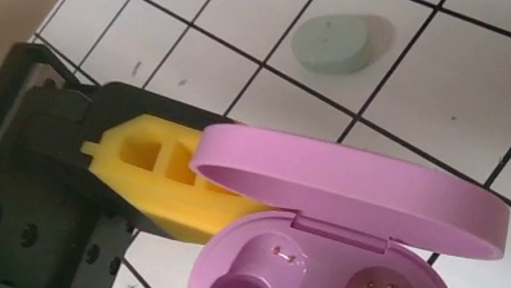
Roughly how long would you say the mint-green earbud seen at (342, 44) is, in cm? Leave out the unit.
6.3
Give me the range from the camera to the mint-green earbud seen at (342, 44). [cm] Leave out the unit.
36.9
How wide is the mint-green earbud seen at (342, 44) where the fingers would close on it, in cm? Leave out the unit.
4.4
